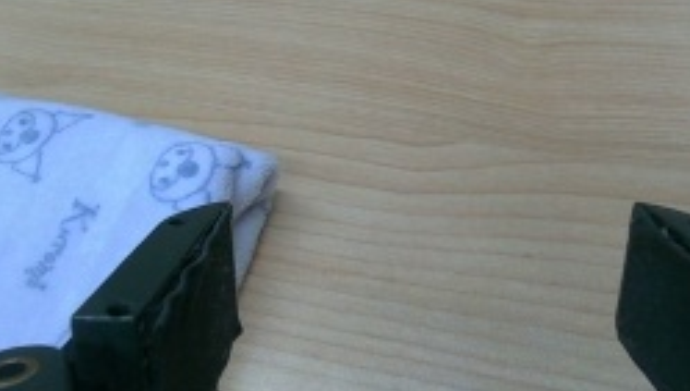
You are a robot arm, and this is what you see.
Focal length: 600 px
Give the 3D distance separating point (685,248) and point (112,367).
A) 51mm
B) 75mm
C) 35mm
B) 75mm
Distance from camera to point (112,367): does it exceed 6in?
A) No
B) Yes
A) No
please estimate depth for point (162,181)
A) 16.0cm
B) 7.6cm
A) 16.0cm
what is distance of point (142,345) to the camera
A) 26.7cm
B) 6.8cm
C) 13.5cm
B) 6.8cm
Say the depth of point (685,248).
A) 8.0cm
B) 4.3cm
A) 8.0cm
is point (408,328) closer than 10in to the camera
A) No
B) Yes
B) Yes
